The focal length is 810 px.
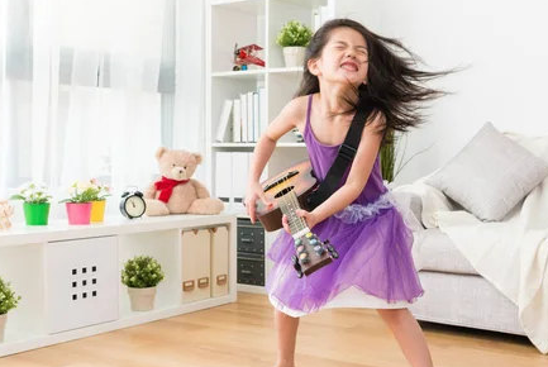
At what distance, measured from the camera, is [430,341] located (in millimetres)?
2943

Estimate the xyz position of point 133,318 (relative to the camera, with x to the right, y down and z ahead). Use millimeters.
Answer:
(-551, 529, 3217)

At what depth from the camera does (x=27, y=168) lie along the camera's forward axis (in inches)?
138

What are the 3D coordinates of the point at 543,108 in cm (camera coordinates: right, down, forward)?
(123, -34, 367)

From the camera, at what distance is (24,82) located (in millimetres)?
3502

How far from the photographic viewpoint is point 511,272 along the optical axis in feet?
9.29

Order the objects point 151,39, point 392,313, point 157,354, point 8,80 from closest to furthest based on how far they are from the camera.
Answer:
point 392,313, point 157,354, point 8,80, point 151,39

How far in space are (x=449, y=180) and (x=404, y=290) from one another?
4.38ft

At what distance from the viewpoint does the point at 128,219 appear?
334 cm

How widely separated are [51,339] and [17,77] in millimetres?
1192

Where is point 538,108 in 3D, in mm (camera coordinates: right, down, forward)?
(1211, -345, 3685)

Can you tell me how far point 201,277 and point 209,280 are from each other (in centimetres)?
6

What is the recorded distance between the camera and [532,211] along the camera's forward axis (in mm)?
3178

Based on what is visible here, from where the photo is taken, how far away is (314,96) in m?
2.27

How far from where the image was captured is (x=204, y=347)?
2843 millimetres

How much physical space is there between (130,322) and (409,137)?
1.69 meters

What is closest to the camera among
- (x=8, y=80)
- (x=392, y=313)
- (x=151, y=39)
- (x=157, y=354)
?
(x=392, y=313)

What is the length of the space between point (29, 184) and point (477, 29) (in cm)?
215

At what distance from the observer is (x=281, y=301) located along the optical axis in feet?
7.19

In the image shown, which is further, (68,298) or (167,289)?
(167,289)

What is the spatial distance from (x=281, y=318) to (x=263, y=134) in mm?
525

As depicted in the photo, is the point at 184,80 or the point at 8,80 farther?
the point at 184,80

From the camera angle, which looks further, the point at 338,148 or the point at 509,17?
the point at 509,17
